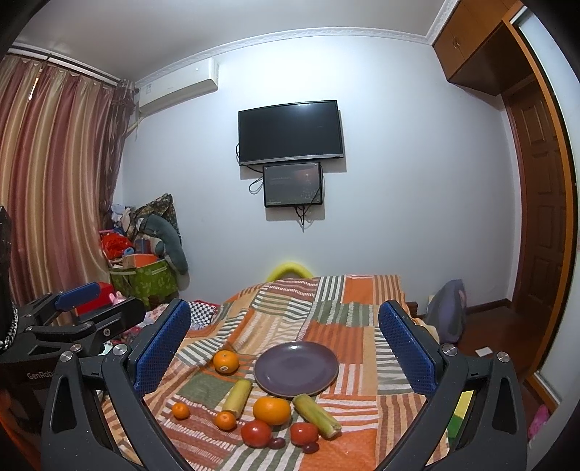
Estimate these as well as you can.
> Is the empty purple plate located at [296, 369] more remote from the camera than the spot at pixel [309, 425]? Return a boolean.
True
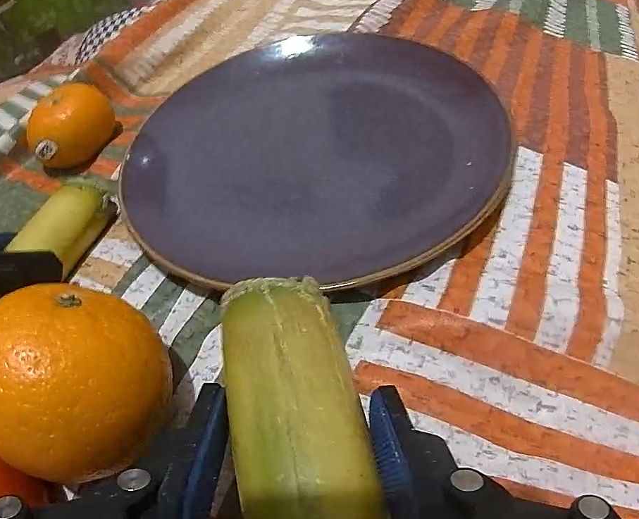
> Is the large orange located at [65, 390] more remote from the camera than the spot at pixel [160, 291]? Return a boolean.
False
